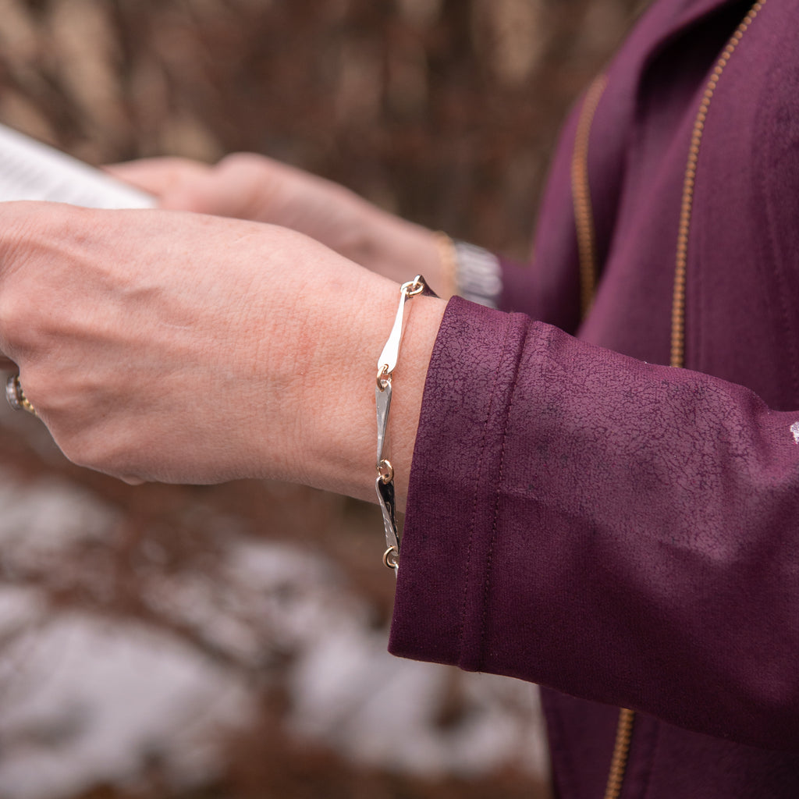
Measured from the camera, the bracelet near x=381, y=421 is 26.5 cm away.
